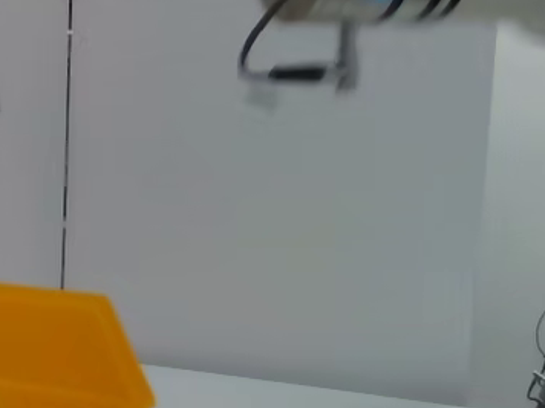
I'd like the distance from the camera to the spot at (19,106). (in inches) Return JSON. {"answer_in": 32.9}
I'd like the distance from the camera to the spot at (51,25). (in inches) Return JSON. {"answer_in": 34.6}
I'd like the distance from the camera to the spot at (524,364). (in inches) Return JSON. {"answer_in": 97.7}
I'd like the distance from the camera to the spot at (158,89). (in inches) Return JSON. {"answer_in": 34.6}
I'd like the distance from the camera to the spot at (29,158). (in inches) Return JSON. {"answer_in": 33.7}
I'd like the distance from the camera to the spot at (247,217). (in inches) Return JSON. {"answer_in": 34.2}
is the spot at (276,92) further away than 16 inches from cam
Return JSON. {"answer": true}
